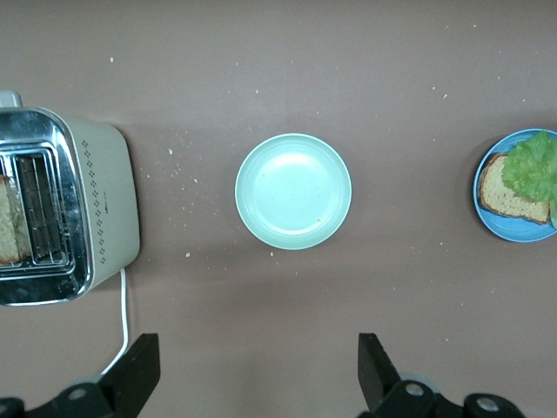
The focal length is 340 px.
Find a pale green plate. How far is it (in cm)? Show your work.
Position in the image: (293, 192)
Edges: (235, 191), (352, 191)
Span in pixels = 352 - 235 = 117 px
Actual span ≈ 20.0 cm
Distance = focal length * actual span / span in pixels = 340 * 20.0 / 117 = 58.1 cm
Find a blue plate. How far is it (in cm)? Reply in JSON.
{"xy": [513, 228], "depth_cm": 60.4}
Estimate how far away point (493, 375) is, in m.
0.660
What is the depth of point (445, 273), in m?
0.627
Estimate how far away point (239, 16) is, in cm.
55.5
